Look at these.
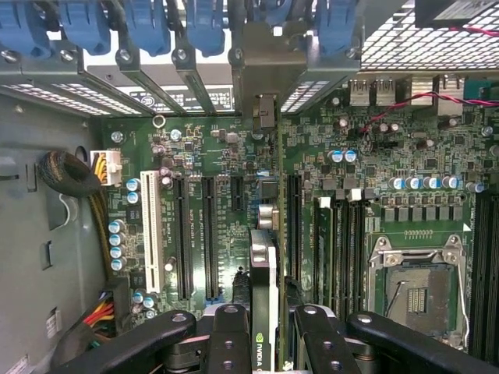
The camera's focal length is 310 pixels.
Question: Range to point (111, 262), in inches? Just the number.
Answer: 8.5

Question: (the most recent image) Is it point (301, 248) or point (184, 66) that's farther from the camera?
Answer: point (301, 248)

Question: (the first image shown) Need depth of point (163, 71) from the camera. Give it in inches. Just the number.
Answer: 4.7

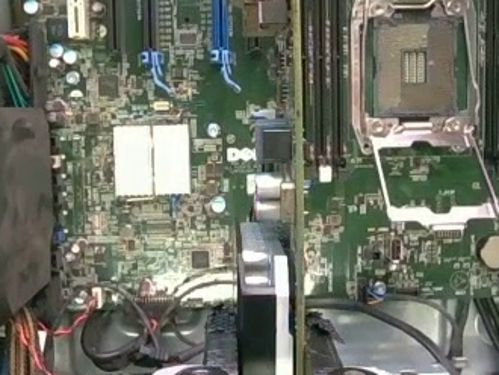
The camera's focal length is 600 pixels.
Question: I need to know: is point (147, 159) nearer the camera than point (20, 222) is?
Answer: No

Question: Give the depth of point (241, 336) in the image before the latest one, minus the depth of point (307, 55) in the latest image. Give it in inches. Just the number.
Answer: -10.3

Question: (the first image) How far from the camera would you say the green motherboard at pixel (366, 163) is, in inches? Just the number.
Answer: 8.9

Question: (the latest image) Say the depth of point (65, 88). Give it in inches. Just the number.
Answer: 13.6

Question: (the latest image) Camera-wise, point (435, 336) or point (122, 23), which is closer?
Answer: point (122, 23)

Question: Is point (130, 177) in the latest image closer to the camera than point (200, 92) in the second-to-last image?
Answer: No

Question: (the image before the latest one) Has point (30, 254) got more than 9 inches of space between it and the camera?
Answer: No

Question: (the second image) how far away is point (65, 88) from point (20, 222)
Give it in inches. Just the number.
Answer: 3.8

